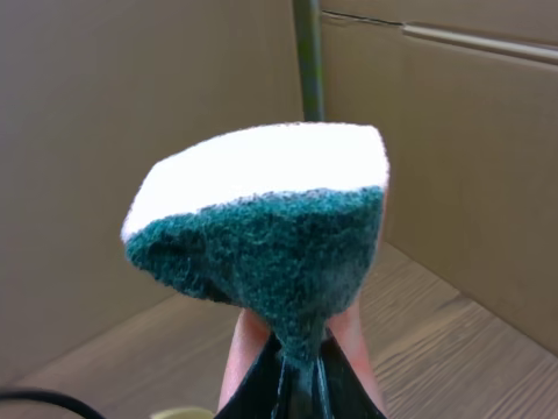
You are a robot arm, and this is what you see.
Measured from the camera, point (349, 62) is 70.0 centimetres away.
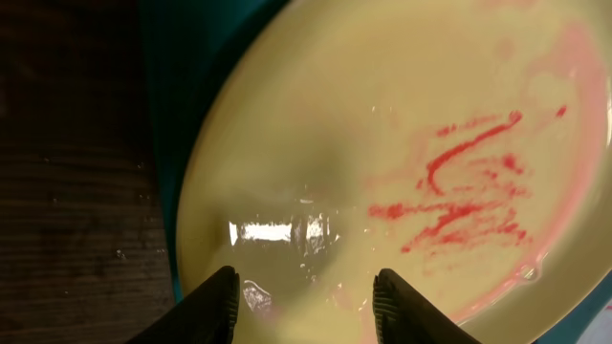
Measured from the camera, point (563, 214) is 14.2 centimetres away.
